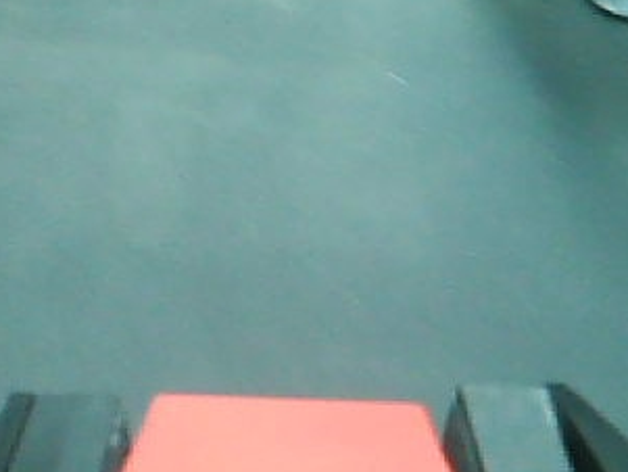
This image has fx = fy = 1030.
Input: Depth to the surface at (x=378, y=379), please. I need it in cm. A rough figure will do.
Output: 49 cm
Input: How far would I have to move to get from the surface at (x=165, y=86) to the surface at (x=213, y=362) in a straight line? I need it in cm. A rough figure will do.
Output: 27 cm
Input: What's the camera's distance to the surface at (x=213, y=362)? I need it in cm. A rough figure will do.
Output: 49 cm
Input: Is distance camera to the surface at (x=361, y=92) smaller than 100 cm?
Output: Yes
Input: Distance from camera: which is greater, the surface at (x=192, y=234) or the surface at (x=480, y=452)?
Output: The surface at (x=192, y=234)
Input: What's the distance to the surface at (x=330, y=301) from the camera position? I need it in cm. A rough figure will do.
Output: 53 cm
